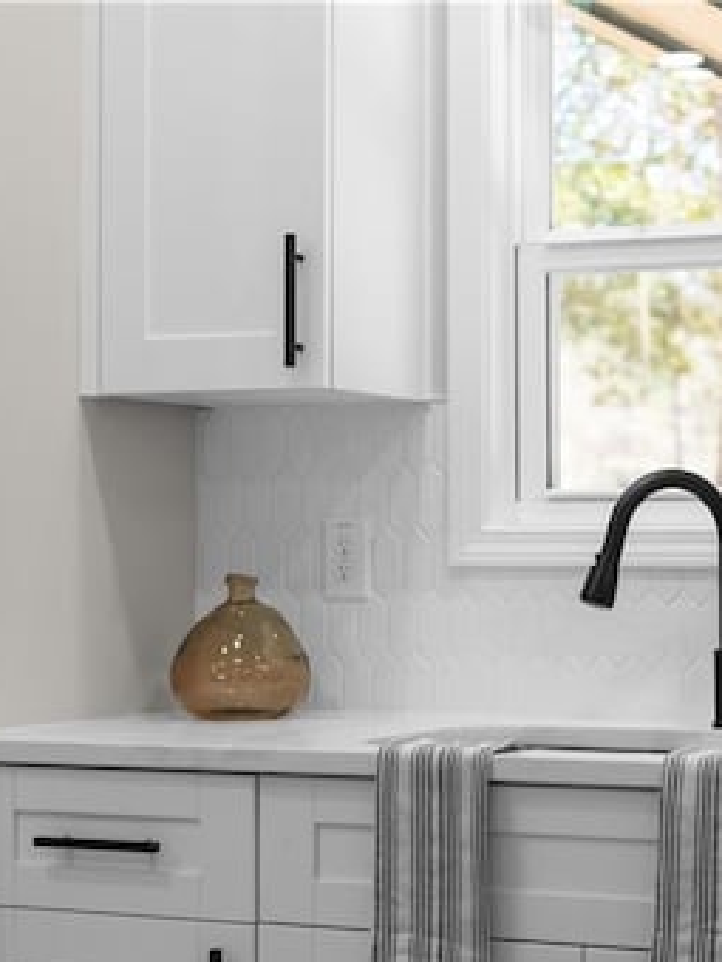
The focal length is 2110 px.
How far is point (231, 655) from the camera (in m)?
3.154
